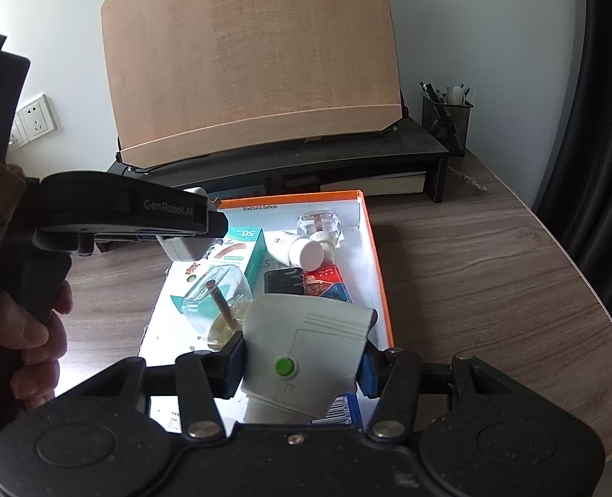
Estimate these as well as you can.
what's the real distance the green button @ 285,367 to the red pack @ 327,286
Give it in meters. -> 0.174 meters.
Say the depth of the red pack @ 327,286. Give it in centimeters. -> 28.4 centimeters.
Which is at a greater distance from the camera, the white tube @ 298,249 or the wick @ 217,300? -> The white tube.
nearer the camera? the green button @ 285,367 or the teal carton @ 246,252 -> The green button.
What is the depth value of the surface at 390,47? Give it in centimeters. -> 34.6 centimeters.
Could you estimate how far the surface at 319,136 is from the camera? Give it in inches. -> 15.4 inches.
